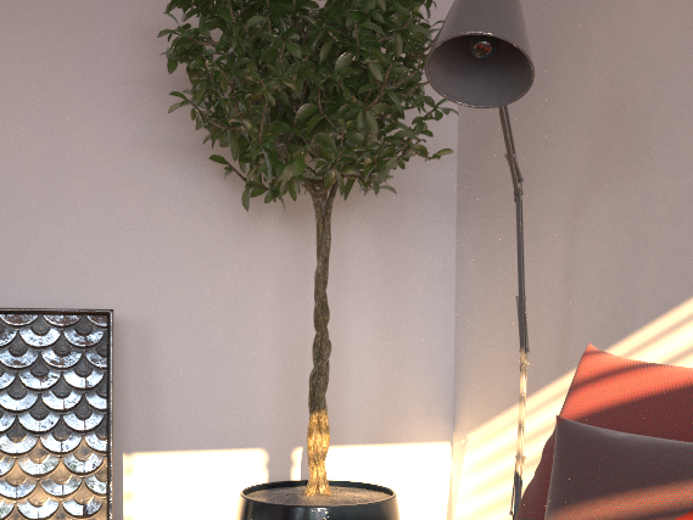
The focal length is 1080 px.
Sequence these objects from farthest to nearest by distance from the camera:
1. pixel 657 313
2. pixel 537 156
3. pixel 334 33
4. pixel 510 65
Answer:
pixel 537 156
pixel 334 33
pixel 657 313
pixel 510 65

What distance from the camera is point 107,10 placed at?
3.04m

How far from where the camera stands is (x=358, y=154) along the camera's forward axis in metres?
2.72

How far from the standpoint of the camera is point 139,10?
3071 mm

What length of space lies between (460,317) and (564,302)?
612 millimetres

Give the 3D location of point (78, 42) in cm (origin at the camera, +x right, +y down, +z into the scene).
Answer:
(-73, -60, 301)

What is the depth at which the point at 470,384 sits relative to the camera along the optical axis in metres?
3.24

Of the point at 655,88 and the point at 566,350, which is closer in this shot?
the point at 655,88

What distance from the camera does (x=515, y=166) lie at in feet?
7.73

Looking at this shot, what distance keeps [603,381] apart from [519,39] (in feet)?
2.04

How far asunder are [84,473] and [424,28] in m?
1.42

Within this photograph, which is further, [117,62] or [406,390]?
[406,390]

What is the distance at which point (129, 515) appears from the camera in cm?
301

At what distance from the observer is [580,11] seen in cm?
273

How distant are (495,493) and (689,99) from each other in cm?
132

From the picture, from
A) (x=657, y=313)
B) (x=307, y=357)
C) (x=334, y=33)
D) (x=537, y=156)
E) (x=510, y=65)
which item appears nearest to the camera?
(x=510, y=65)

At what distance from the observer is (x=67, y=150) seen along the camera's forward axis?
2992 millimetres

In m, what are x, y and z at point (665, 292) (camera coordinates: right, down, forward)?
(0.70, 0.07, 2.35)

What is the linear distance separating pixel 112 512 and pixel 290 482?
0.50m

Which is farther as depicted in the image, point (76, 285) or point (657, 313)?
point (76, 285)

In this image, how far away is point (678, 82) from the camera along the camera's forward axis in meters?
2.33

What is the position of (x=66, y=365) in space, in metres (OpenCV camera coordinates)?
(-0.72, 0.27, 2.79)

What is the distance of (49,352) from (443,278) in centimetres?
122
